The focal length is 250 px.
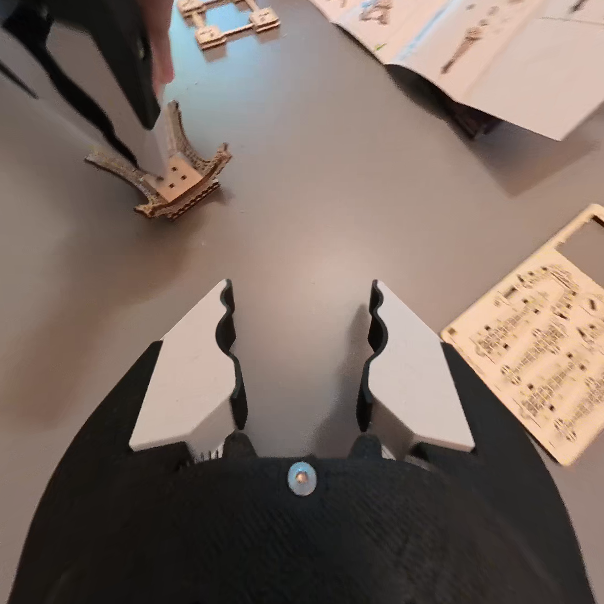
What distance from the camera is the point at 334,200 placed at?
0.195 meters

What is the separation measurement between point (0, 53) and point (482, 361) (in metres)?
0.283

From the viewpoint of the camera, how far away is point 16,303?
0.557 ft

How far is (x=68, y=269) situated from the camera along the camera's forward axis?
0.583ft

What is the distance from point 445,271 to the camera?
176 mm

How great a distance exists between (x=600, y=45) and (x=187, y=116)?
29.0cm

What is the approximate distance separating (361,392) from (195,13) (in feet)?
1.315

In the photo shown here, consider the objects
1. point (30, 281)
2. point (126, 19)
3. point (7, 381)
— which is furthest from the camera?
point (30, 281)

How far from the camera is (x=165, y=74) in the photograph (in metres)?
0.143

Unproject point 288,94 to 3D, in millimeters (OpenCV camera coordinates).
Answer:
(-12, -189, 231)

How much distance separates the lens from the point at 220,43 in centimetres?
25.2

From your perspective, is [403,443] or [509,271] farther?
[509,271]

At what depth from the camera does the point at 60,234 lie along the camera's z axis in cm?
18.6

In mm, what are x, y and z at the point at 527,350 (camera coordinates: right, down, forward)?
(139, 30, 156)

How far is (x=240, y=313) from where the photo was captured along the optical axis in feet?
0.549

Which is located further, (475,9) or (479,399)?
(475,9)

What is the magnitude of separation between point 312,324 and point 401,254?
81mm
